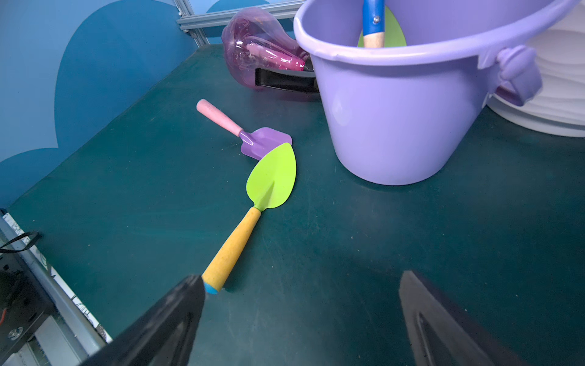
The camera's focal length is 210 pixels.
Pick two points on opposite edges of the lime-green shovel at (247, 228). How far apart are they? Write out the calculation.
Actual size: about 22.2 cm
Opposite edges: (215, 294), (289, 144)
Apparent size = sqrt((289 - 215)^2 + (294 - 144)^2) = 167 px
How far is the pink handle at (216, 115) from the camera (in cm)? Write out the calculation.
Actual size: about 9.8 cm
Opposite edges: (197, 102), (240, 132)
Apparent size = sqrt((240 - 197)^2 + (132 - 102)^2) = 52 px
Distance = focal length * actual size / apparent size = 210 * 9.8 / 52 = 39.6 cm
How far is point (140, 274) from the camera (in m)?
0.285
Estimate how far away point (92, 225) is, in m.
0.363
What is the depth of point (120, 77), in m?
0.585
